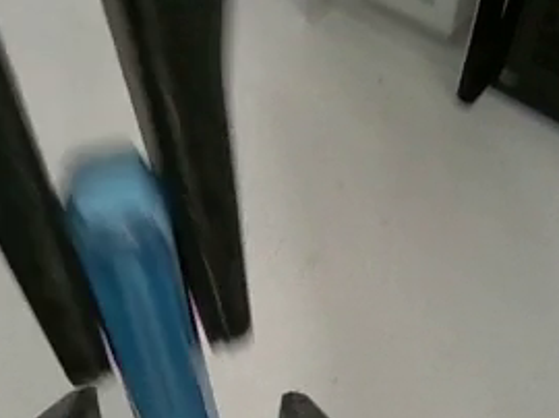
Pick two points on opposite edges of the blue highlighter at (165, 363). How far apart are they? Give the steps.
Real size ≈ 1.1 cm
Endpoints: (121, 375), (201, 355)
Apparent size = √((201 − 121)² + (375 − 355)²) = 82 px
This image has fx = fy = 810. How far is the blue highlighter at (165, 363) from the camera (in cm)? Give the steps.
Depth = focal length × real size / apparent size = 810 × 1.1 / 82 = 10.9 cm
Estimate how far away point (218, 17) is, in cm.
9.2
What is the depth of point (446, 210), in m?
0.420
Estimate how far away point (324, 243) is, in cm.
41.8
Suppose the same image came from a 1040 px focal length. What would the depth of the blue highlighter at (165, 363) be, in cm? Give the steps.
Depth = focal length × real size / apparent size = 1040 × 1.1 / 82 = 14.0 cm
